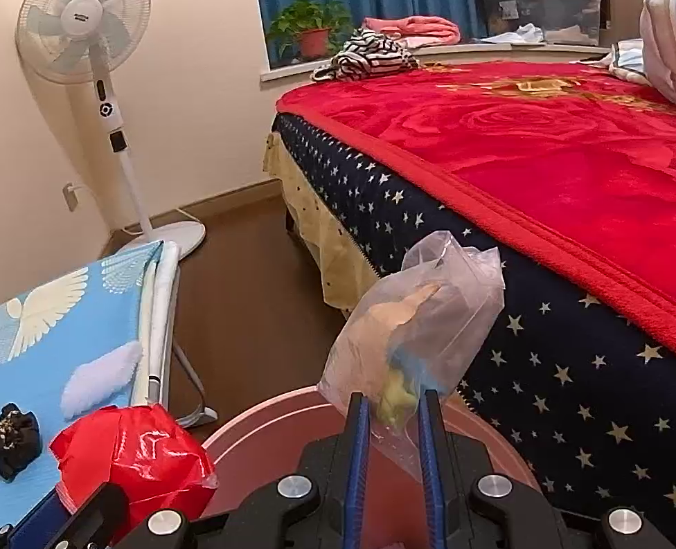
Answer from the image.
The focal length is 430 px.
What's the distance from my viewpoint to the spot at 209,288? 1192 mm
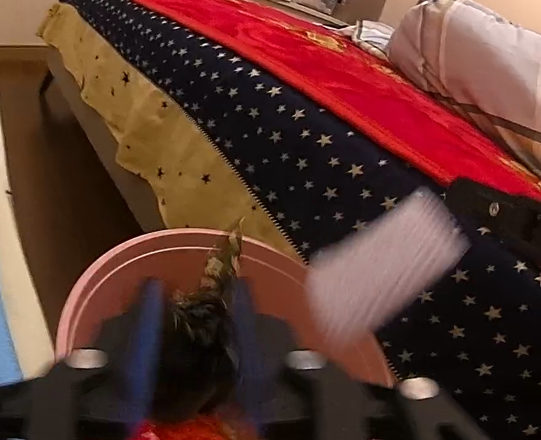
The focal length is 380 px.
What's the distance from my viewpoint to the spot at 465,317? 257 mm
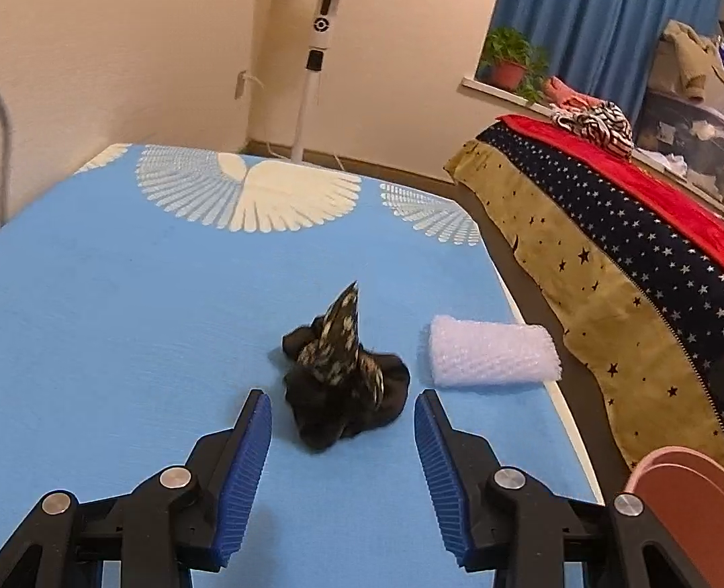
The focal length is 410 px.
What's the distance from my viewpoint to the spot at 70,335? 204 mm
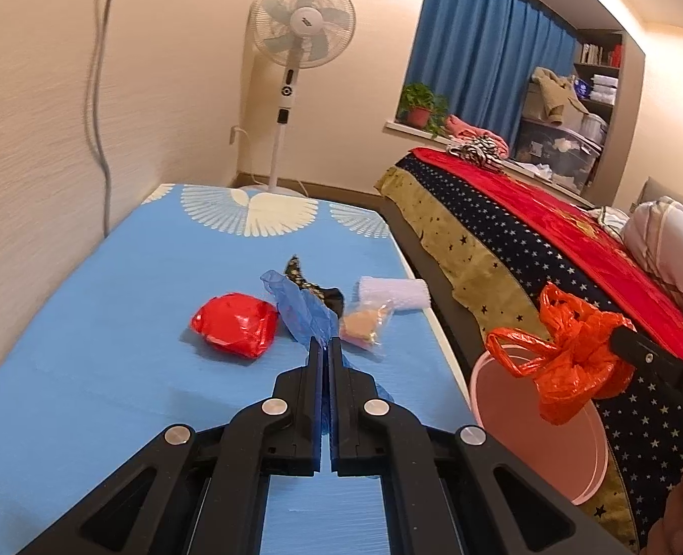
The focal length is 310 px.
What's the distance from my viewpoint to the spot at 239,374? 255 mm
